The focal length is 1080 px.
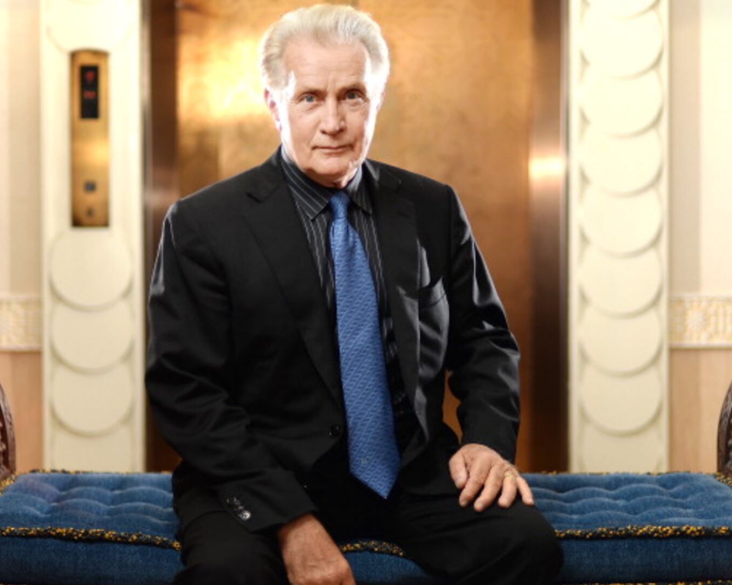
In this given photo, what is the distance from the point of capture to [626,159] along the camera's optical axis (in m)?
4.16

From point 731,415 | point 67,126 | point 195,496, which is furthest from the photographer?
point 67,126

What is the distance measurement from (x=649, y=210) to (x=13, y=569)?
2823 millimetres

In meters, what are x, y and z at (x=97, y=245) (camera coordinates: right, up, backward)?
(-1.02, 0.18, -4.12)

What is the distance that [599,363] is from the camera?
4.21 metres

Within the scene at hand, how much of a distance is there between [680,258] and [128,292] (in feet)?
7.12

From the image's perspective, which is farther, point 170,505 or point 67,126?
point 67,126

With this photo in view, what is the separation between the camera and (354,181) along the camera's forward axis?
2419 mm

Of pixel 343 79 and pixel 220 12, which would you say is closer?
pixel 343 79

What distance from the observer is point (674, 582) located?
222cm

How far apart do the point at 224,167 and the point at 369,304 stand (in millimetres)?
2310

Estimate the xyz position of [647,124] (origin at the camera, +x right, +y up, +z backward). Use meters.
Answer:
(1.07, 0.64, -4.14)

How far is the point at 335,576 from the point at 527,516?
0.40m

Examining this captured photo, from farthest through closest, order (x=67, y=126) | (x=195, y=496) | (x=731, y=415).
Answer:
(x=67, y=126) → (x=731, y=415) → (x=195, y=496)

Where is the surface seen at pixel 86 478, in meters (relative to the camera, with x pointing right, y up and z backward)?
(-0.72, -0.48, -2.77)

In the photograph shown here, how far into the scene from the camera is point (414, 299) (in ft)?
7.62

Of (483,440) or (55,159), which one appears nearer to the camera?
(483,440)

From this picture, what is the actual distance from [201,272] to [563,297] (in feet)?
7.50

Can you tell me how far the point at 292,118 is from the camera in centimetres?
231

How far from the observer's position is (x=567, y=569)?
7.23 ft

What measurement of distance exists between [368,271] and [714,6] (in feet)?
8.53

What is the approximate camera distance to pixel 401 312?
2.29m

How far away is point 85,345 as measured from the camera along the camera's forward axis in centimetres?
414
